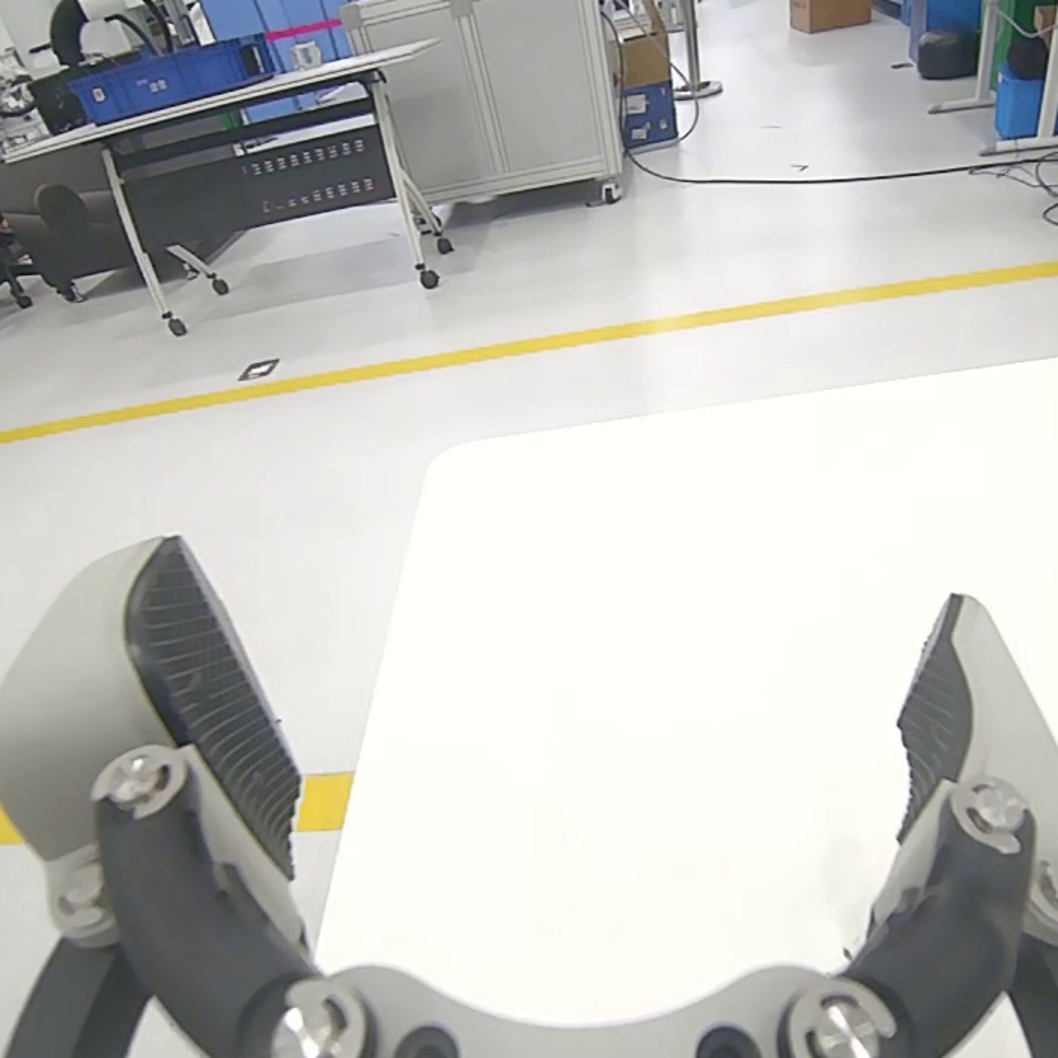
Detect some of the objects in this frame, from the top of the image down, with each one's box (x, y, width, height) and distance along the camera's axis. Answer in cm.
blue plastic bin: [69, 36, 208, 87], 230.1 cm
blue plastic bin: [622, 81, 55, 68], 332.1 cm

